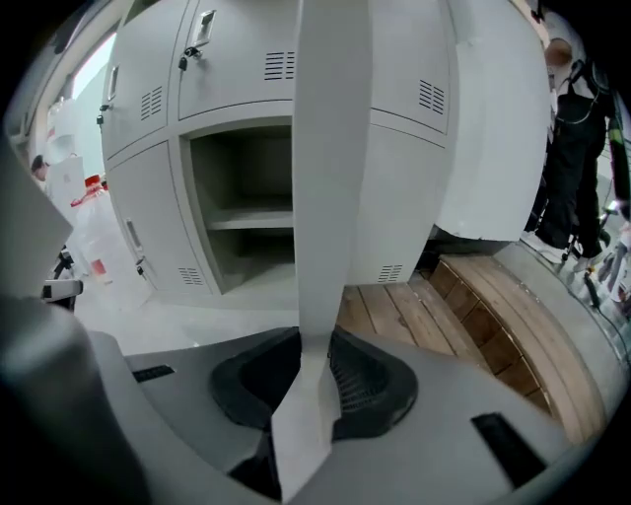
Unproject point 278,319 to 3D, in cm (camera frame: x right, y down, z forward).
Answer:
(-11.3, 19.5, 42.6)

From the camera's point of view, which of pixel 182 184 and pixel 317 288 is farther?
pixel 182 184

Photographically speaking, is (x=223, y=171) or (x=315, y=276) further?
(x=223, y=171)

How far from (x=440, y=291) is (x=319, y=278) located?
496 millimetres

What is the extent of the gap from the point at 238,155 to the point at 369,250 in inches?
25.05

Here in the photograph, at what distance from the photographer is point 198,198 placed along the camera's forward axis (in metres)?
0.284

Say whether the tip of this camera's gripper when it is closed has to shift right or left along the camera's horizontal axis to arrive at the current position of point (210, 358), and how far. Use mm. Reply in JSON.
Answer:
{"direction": "left", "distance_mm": 38}

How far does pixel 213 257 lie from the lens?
35.4cm

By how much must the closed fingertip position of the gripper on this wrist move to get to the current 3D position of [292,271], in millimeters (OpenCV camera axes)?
(-75, 6, 410)

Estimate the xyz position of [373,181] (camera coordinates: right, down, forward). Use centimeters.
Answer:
(11.6, -14.7, 27.4)

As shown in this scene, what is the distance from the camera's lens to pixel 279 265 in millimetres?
541

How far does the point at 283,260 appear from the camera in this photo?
56.8 centimetres

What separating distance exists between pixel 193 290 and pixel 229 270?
13.3 centimetres

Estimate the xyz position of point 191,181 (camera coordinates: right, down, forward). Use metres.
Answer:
(-0.264, -0.155, 0.245)

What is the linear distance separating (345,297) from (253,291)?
0.892 feet

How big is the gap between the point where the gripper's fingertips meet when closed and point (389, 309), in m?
0.317

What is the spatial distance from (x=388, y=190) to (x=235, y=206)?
0.455 meters

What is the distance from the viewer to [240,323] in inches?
15.87

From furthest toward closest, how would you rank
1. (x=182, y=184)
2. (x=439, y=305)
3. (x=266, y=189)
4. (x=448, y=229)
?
(x=266, y=189) → (x=439, y=305) → (x=448, y=229) → (x=182, y=184)

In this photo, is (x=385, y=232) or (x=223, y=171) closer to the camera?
(x=385, y=232)

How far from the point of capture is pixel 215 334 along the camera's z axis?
1.176 ft

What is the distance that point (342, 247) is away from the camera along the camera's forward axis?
66mm

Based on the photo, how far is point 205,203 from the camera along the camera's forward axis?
318 millimetres

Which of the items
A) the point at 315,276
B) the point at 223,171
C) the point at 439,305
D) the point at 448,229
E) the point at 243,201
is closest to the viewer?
the point at 315,276

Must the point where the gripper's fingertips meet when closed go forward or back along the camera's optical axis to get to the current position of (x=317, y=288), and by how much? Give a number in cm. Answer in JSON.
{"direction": "back", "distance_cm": 2.8}

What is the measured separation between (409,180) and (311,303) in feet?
1.096

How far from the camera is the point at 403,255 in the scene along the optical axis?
37.6cm
